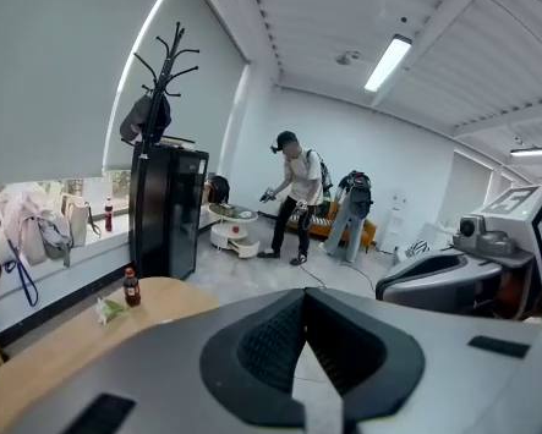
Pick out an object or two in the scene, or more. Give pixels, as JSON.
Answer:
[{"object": "bottle", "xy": [131, 286]}]

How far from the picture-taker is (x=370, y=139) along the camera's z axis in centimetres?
298.4

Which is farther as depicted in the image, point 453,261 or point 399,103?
point 399,103

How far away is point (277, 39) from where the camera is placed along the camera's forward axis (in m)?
1.99

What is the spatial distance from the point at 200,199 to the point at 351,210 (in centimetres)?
172.4

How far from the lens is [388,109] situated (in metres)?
2.70

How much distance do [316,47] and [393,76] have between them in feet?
3.87

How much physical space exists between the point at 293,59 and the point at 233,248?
3.10 metres

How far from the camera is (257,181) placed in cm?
352.4

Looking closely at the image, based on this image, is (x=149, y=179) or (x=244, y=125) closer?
(x=149, y=179)

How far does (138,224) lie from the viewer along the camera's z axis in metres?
1.04

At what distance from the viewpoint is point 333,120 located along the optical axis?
3061 mm

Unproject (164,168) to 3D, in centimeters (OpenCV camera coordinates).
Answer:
(-68.4, -29.4, 109.0)

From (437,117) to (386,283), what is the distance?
436.3 centimetres

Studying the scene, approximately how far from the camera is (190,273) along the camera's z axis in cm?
160.1

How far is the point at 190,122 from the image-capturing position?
181.9cm

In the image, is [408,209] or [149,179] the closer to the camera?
[149,179]

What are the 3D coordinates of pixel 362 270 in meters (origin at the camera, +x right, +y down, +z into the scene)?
(1.222, 0.763, 2.300)
